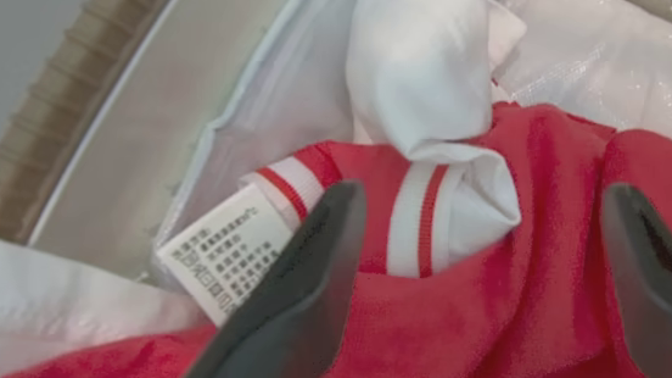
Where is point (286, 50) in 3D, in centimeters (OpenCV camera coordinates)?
(-1.3, -3.9, 18.0)

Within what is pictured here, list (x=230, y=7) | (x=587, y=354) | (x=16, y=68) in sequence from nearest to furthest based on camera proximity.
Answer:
(x=587, y=354), (x=230, y=7), (x=16, y=68)

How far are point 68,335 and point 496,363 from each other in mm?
97

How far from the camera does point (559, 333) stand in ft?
0.460

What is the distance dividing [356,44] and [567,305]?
3.68 inches

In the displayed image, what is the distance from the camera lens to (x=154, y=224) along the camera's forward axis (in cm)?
16.6

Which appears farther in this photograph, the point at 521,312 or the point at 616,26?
the point at 616,26

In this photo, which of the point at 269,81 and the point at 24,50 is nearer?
the point at 269,81

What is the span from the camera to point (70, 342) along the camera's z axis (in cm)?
14.0

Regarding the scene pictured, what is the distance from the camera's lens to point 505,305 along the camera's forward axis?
0.143 metres

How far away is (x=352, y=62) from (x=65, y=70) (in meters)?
0.072

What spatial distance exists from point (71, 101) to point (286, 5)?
0.201 ft

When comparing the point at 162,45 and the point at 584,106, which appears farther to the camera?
the point at 584,106

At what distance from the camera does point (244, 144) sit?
0.588ft

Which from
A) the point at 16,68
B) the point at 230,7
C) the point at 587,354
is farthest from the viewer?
the point at 16,68

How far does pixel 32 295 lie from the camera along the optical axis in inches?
5.42

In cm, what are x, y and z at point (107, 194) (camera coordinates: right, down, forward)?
(-5.3, 0.2, 15.7)

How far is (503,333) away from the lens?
0.145 metres

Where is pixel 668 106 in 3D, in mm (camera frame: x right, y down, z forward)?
(113, -29, 187)

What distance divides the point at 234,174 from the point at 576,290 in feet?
0.324

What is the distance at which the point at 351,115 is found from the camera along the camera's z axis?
0.634 feet

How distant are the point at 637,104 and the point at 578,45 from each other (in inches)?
1.15

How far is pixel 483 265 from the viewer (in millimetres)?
148
